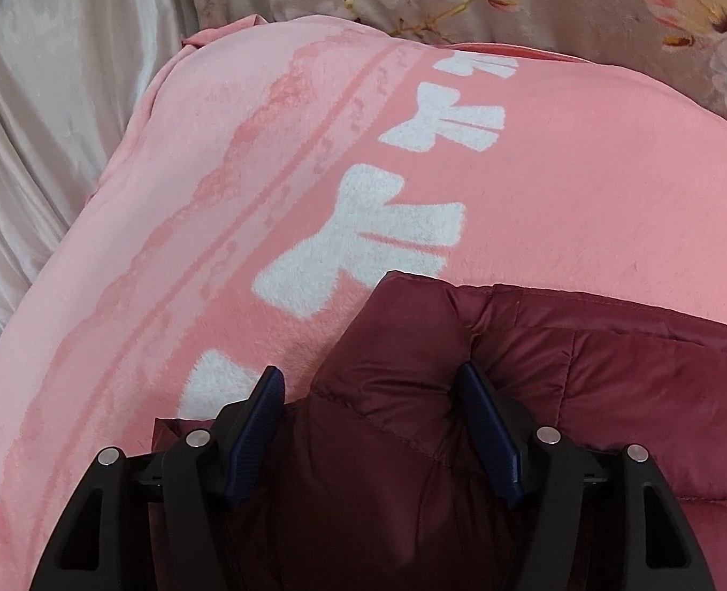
<question>What distance separates the maroon puffer jacket at <610, 401> from the camera? I need it in inches. Don't use digits.</question>
<answer>three inches</answer>
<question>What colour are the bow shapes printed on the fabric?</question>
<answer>White</answer>
<question>For the log: distance between the maroon puffer jacket at <610, 401> and the pink blanket at <610, 187>? I need it in inches. Don't use digits.</question>
<answer>seven inches</answer>
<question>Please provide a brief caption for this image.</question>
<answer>Gripper jaws at a maroon puffer garment on pink bedding</answer>
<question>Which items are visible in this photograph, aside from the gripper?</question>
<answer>A quilted puffer garment, a soft cover with a bow pattern, a shiny pale fabric and a floral fabric are visible.</answer>
